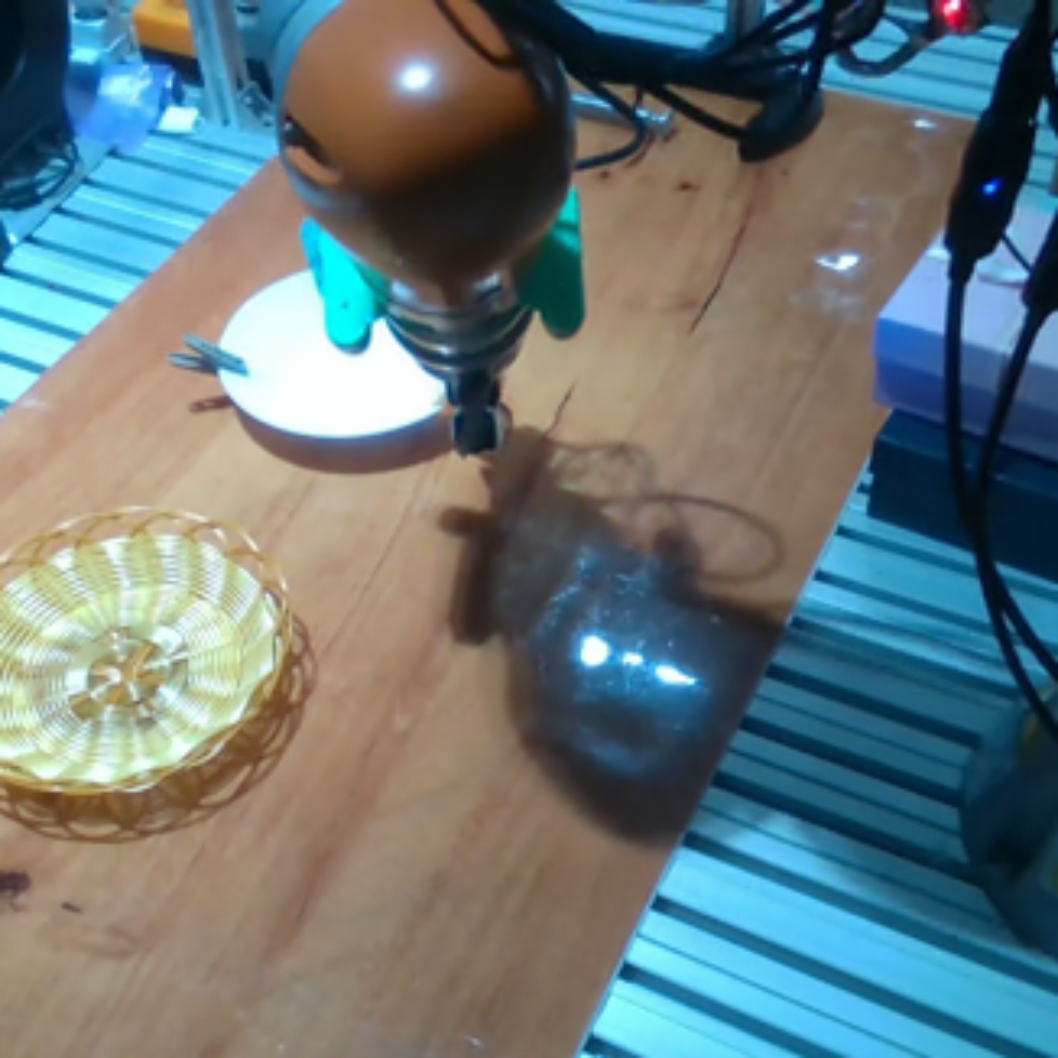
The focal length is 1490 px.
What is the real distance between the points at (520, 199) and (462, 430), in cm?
30.8
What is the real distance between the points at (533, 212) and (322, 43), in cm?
10.9
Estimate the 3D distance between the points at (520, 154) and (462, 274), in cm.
7.5
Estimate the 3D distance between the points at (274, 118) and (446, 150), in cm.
10.0
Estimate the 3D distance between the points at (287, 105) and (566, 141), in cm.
11.8
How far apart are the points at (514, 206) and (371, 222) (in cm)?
6.0
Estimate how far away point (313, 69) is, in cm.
60.5
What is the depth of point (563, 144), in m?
0.61
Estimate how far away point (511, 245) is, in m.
0.65
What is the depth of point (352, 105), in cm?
58.8
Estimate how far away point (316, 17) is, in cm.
62.2
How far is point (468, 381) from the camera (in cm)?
88.5
